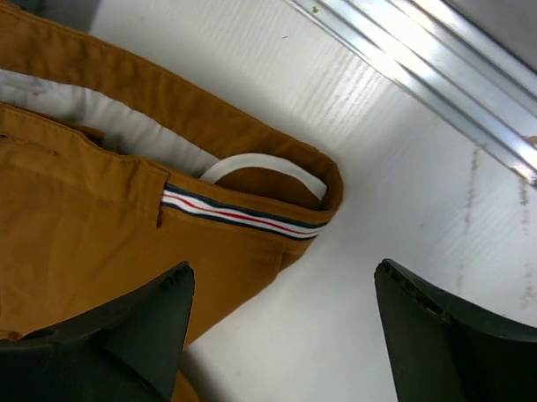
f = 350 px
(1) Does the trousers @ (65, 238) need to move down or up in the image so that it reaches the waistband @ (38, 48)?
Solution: Up.
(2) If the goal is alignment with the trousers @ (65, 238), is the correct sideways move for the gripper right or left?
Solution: Left.
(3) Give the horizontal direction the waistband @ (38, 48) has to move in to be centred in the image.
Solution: Right.
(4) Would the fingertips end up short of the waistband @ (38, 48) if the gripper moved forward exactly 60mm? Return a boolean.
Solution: True
